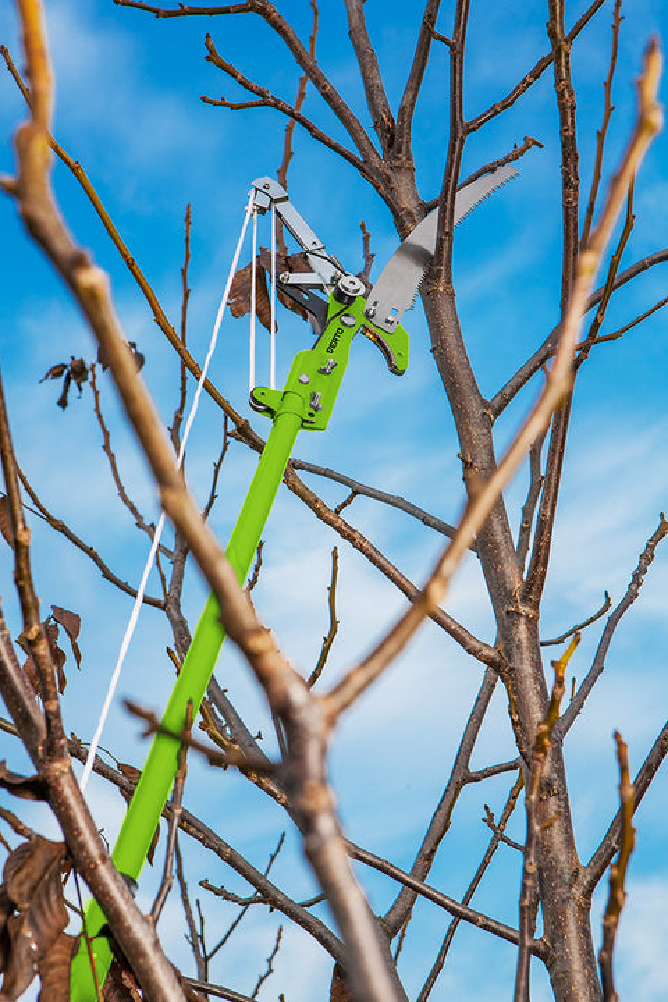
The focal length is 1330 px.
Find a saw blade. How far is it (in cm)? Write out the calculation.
Location: (422, 253)
Opposite edges: (369, 319), (504, 164)
Size in the image = √((504 - 369)² + (319 - 164)²) = 206 px
Actual size ≈ 22.6 cm
Distance = focal length × actual size / size in the image = 1330 × 22.6 / 206 = 145.9 cm
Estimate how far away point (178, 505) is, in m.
0.600
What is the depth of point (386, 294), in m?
1.460
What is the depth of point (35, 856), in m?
0.859
